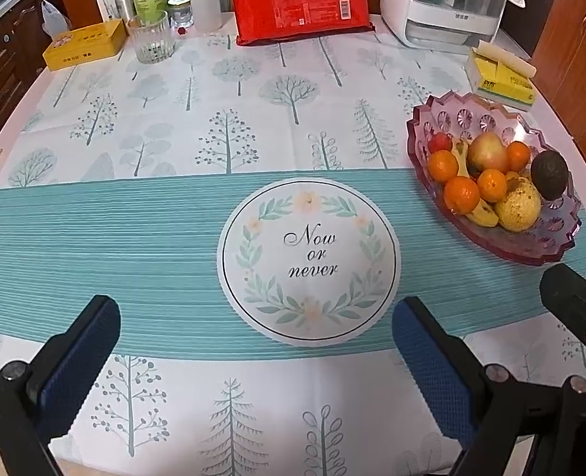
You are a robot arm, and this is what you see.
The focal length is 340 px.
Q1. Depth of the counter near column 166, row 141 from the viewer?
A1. 448mm

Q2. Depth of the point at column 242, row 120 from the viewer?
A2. 475mm

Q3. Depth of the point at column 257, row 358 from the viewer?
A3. 318mm

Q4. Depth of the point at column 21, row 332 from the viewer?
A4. 298mm

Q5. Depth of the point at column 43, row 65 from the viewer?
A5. 1325mm

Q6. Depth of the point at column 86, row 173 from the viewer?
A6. 414mm

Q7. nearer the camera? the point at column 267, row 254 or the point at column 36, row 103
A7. the point at column 267, row 254

